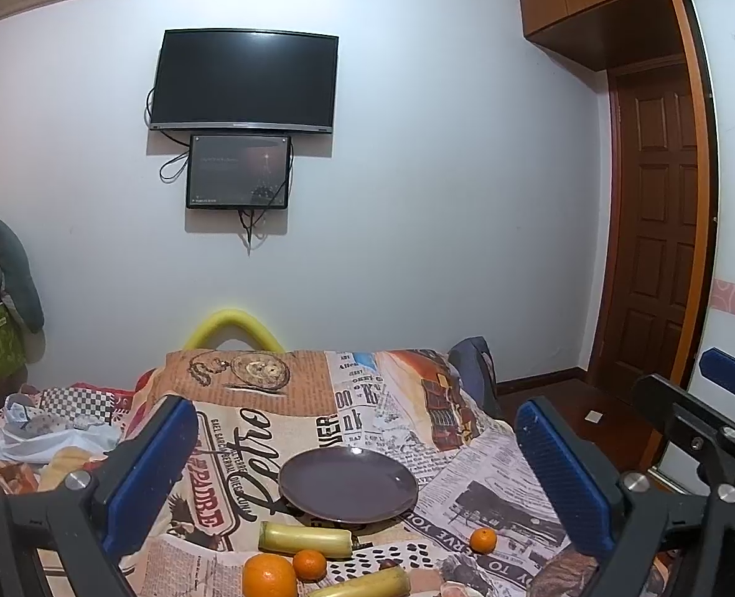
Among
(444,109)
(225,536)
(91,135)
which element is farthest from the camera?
(444,109)

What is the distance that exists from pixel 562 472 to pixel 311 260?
59.61 inches

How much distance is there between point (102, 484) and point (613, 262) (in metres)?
2.469

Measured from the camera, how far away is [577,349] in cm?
222.7

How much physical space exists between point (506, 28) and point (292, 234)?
1623mm

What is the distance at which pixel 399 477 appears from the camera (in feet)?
1.708

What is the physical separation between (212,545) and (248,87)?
1.460 m

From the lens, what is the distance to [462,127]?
1.647 meters

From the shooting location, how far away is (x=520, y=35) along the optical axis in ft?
5.373

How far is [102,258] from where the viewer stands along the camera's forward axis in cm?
126.9

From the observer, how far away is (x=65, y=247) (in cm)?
119.7

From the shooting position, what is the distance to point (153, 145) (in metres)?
1.253

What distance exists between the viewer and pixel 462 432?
664 mm

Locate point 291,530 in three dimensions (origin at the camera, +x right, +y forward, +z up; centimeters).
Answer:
(-8.5, 37.6, -26.7)

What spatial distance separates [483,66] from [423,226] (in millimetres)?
920

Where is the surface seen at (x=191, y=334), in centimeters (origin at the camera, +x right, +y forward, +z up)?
(-72.2, 145.7, -15.1)

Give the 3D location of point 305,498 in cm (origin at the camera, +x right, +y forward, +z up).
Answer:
(-8.1, 45.6, -26.7)

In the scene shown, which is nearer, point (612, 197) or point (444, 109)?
point (444, 109)

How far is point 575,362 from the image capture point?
7.377 ft

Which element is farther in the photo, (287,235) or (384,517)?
(287,235)

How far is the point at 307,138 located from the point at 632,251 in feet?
6.142

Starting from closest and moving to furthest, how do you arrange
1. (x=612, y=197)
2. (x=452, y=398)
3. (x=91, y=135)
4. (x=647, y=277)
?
1. (x=452, y=398)
2. (x=91, y=135)
3. (x=647, y=277)
4. (x=612, y=197)

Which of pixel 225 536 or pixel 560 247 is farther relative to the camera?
pixel 560 247
